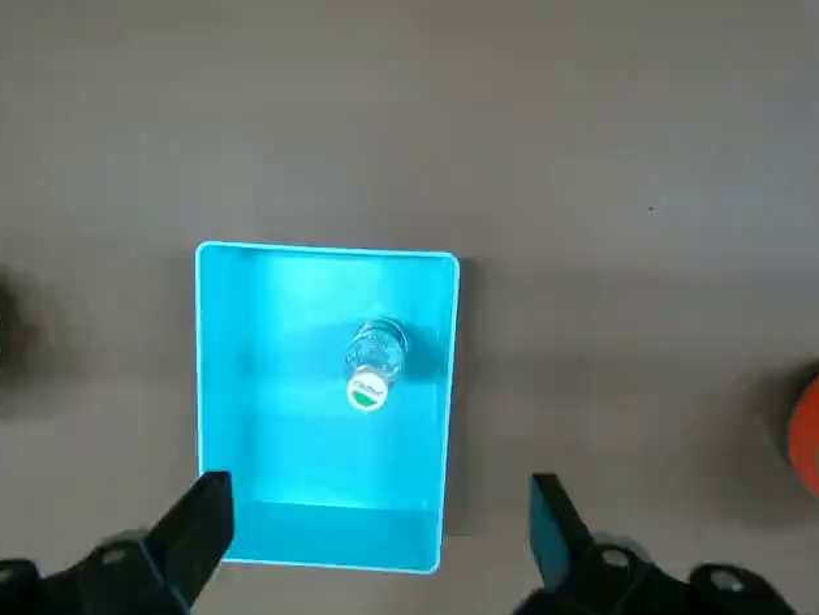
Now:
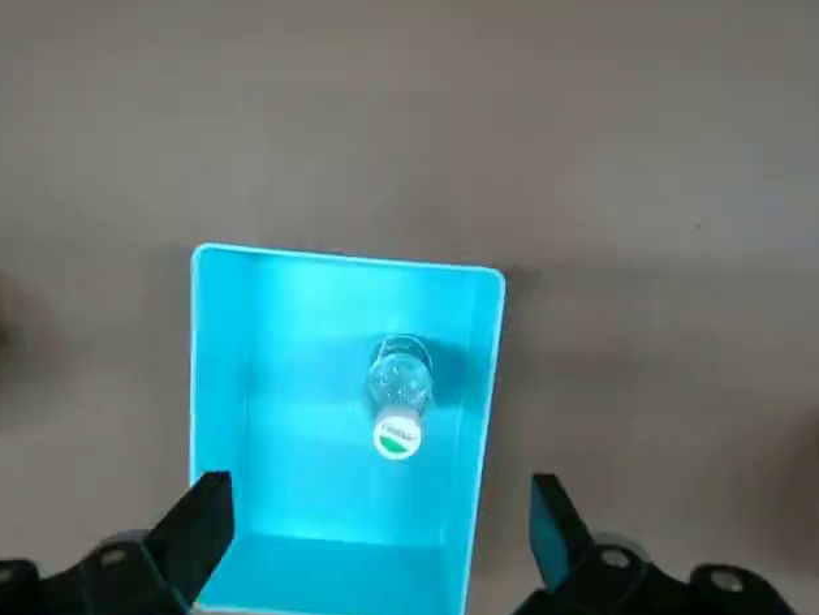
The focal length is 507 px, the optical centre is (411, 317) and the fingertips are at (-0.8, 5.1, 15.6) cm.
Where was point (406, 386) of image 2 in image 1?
[381, 359]
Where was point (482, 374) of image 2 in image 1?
[445, 347]
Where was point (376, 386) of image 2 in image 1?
[353, 356]
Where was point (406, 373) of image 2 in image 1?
[381, 346]
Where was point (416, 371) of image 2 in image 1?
[389, 346]
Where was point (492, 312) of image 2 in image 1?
[450, 292]
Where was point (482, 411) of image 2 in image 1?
[447, 382]
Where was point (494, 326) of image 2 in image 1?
[451, 304]
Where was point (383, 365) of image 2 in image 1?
[360, 340]
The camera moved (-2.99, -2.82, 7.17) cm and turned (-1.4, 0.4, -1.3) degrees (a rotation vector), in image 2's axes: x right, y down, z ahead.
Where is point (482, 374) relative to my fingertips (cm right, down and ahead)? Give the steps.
Match in image 1: (445, 347)
Lens distortion: small
Without the rotation = (445, 347) rotated by (1.4, -0.4, 1.3) degrees = (441, 335)
Shift in x = 441 - 482 = -41 px
Pixels from centre = 441 - 411 = 30 px
Depth = (focal length * move right - pixels from centre * move ahead) / shift = (507 * (-2.99) - 30 * 7.17) / (-41) = (-1515.93 - 215.1) / (-41) = -1731.03 / (-41) = 42.2 cm
Right of the camera = (x - centre x) * depth / focal length = (482 - 411) * 42.2 / 507 = 5.9 cm
Down from the camera = (y - centre y) * depth / focal length = (374 - 317) * 42.2 / 507 = 4.7 cm
From the fingertips = (right, down, depth) - fingertips = (5.9, 4.7, 42.2) - (-0.8, 5.1, 15.6) = (6.7, -0.4, 26.6) cm
Between the fingers? no
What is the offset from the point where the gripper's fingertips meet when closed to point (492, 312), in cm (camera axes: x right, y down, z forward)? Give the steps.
Match in image 1: (450, 292)
Lens distortion: small
Without the rotation = (450, 292) rotated by (1.4, -0.4, 1.3) degrees = (447, 280)
Shift in x = 447 - 492 = -45 px
Pixels from centre = 447 - 411 = 36 px
Depth = (focal length * move right - pixels from centre * move ahead) / shift = (507 * (-2.99) - 36 * 7.17) / (-45) = (-1515.93 - 258.12) / (-45) = -1774.05 / (-45) = 39.4 cm
Right of the camera = (x - centre x) * depth / focal length = (492 - 411) * 39.4 / 507 = 6.3 cm
Down from the camera = (y - centre y) * depth / focal length = (312 - 317) * 39.4 / 507 = -0.4 cm
From the fingertips = (right, down, depth) - fingertips = (6.3, -0.4, 39.4) - (-0.8, 5.1, 15.6) = (7.1, -5.5, 23.8) cm
Between the fingers? no
